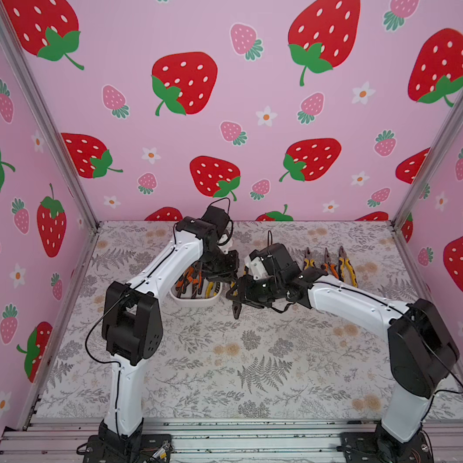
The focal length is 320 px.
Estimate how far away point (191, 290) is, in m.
1.028
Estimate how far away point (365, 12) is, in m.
0.759
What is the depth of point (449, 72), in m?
0.862
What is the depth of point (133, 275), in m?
1.084
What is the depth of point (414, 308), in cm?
50.6
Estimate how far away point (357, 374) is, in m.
0.871
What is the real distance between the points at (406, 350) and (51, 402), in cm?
84.3
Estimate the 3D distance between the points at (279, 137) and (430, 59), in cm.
42.7
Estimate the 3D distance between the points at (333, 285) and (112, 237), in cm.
86.9
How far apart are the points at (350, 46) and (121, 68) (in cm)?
60.0
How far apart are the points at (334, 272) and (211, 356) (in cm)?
49.8
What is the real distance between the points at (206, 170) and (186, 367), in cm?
64.0
